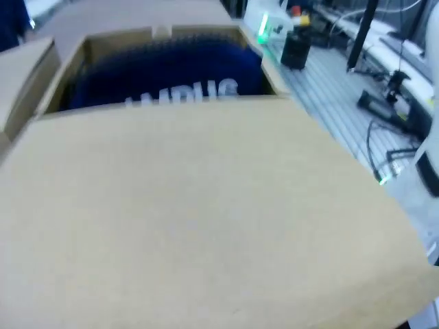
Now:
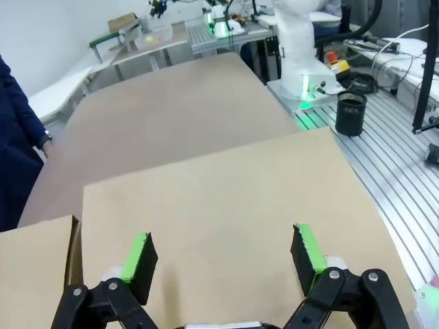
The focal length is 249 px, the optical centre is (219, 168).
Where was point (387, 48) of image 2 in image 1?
[350, 17]
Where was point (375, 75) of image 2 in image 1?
[333, 37]
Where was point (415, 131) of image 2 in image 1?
[348, 70]
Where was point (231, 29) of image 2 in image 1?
out of view
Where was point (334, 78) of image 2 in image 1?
[292, 26]
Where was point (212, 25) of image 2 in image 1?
out of view
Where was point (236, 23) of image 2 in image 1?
out of view
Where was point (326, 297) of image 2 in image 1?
on the gripper
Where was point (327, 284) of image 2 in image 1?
on the gripper
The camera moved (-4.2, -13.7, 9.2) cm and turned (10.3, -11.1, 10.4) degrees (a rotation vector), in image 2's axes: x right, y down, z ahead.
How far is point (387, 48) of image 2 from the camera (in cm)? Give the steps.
In image 1: (350, 17)
Lens distortion: too large to triangulate
Estimated depth ≈ 74.5 cm
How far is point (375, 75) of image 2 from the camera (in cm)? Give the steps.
In image 1: (333, 37)
Lens distortion: too large to triangulate
Estimated depth ≈ 76.7 cm
